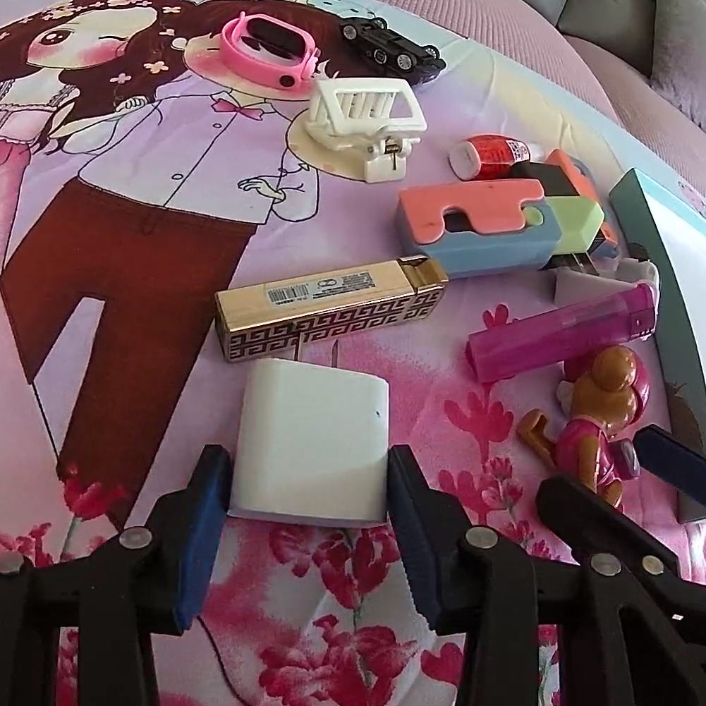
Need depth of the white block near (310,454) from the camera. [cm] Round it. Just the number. 11
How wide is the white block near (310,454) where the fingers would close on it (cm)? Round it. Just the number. 4
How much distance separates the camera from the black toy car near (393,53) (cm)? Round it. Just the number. 21
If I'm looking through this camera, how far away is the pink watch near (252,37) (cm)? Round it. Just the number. 22
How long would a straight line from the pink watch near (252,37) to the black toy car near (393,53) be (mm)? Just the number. 87
